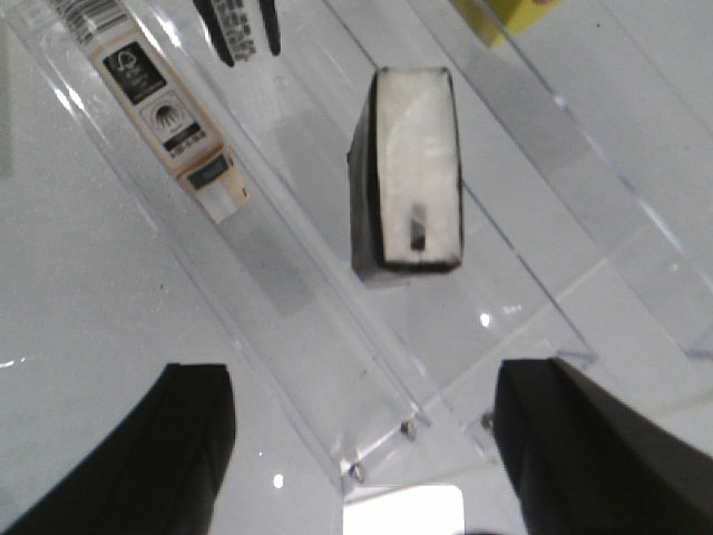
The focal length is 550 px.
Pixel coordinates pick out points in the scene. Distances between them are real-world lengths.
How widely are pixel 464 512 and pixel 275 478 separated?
0.097m

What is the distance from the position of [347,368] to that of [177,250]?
10.8 cm

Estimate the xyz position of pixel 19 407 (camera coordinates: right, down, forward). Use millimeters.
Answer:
(-162, 74, 269)

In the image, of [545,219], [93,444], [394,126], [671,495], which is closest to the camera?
[671,495]

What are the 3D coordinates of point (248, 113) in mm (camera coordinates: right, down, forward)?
(-57, -77, 299)

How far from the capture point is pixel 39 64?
295mm

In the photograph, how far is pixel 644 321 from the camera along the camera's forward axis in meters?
0.304

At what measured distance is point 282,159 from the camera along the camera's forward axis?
29.8 cm

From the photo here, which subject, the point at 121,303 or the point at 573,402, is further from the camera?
the point at 121,303

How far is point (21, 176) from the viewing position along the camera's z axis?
286 mm

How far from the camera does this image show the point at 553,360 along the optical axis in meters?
0.110

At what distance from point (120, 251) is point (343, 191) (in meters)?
0.120

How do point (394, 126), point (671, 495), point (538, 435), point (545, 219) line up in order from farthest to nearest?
point (545, 219), point (394, 126), point (538, 435), point (671, 495)

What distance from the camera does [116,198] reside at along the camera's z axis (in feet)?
0.947

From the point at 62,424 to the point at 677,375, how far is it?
32.0 centimetres

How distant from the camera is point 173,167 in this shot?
204 millimetres

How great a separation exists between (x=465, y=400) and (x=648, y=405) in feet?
0.328

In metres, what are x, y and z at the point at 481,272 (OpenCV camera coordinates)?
(0.070, 0.010, 0.300)

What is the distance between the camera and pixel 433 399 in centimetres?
28.7

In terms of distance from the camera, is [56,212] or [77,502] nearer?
[77,502]

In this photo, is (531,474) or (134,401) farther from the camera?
(134,401)

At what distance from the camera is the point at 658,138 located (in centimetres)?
32.2

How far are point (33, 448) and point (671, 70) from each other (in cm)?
40.4
